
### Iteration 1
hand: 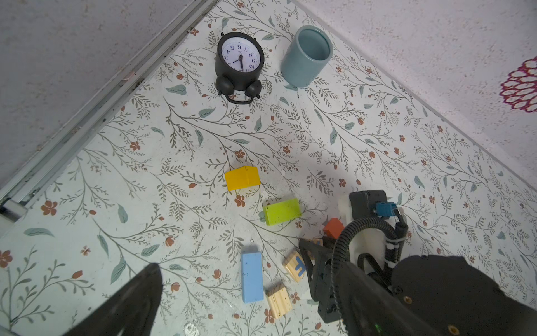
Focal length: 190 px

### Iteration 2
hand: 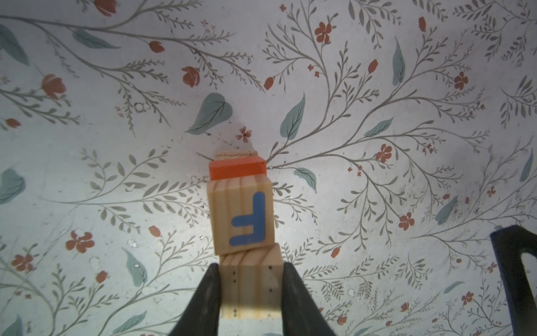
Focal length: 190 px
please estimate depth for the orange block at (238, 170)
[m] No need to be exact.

0.10 metres

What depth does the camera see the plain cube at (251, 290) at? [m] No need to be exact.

0.08 metres

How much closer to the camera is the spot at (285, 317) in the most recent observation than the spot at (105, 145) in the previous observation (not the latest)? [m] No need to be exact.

0.20 metres

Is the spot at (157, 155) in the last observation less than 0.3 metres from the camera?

yep

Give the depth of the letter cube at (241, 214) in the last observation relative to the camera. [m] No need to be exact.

0.09 metres

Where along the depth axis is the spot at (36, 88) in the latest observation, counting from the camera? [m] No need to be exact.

0.11 metres

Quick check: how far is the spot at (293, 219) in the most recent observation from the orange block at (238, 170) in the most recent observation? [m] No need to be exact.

0.09 metres

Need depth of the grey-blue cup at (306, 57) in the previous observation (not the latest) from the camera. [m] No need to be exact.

0.33 metres

